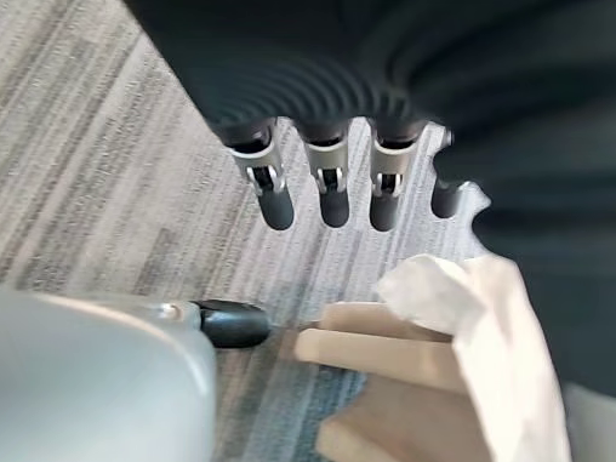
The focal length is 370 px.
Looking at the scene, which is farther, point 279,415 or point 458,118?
point 279,415

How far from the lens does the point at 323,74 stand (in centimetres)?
7.6

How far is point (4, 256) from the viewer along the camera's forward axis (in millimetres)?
526

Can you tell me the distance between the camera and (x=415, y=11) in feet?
0.177

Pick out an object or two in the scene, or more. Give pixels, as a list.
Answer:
- sheet (497, 342)

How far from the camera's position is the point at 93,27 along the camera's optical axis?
23.77 inches

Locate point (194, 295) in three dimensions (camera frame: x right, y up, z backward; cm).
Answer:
(-17.0, -9.9, -57.6)

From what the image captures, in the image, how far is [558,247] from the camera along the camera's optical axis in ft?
0.181

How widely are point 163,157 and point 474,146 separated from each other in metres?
0.600

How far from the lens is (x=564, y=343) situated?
0.065 metres

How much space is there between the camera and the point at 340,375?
2.025 ft

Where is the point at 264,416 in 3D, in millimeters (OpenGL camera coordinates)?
(-66, -290, -572)

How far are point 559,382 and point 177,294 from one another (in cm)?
56.0

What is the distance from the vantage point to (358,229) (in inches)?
26.51

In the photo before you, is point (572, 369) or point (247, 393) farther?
point (247, 393)

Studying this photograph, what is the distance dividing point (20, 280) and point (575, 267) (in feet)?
2.081

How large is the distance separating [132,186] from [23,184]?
130 mm

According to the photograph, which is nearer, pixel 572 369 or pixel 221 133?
pixel 572 369
